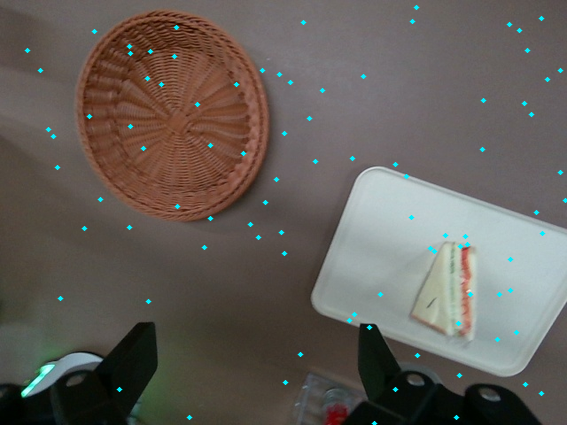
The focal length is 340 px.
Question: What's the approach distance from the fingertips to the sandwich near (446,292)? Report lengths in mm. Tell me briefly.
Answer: Something like 322 millimetres.

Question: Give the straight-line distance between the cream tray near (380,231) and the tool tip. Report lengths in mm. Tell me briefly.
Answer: That's about 421 millimetres.

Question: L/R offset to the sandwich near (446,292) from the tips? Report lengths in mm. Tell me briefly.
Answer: For the sandwich near (446,292): 250 millimetres right.

